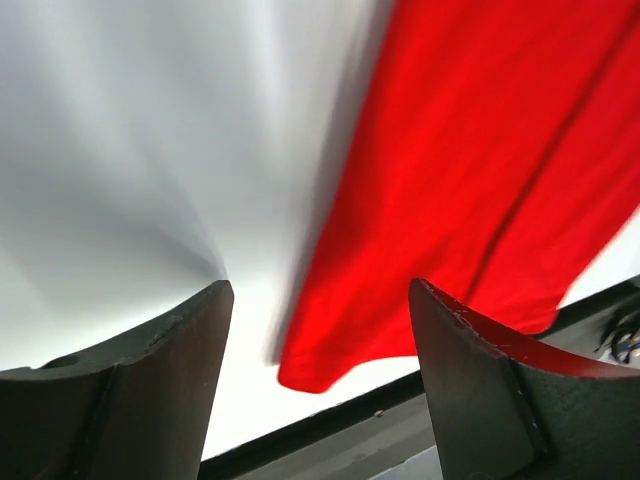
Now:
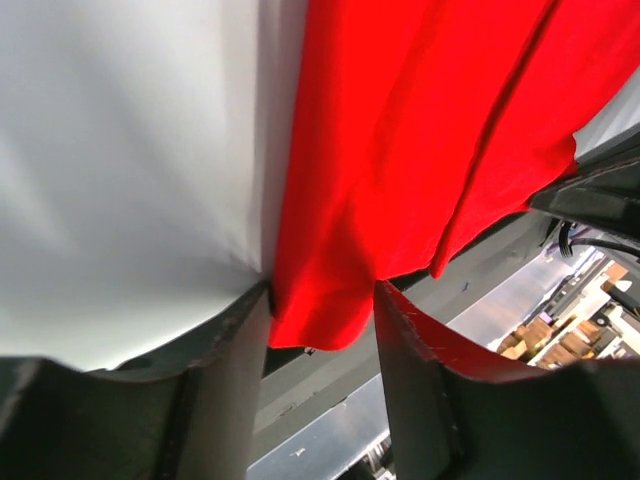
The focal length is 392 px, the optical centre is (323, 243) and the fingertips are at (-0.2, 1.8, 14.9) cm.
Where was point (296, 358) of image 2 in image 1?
[365, 420]
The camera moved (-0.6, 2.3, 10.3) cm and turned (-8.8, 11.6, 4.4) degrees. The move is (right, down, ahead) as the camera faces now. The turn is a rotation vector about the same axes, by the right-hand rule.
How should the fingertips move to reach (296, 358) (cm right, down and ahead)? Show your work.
Same point in image 1: (365, 420)
Lens distortion: small
Corrected for the turn = (365, 420) rotated by (8.8, -11.6, -4.4) degrees = (296, 351)
Shift in y = 351 − 358 = -7 px, too small to triangulate
Depth by eye ≈ 20.7 cm
Right of the camera = (x − centre x) × depth ÷ focal length = (296 − 323) × 20.7 ÷ 392 = -1.4 cm
Down from the camera = (y − centre y) × depth ÷ focal length = (358 − 243) × 20.7 ÷ 392 = 6.1 cm
From the fingertips = (right, down, depth) − fingertips = (-1.4, 6.1, 20.7) − (-0.2, 1.8, 14.9) = (-1.2, 4.3, 5.8) cm
Is that point where the fingertips would close? no
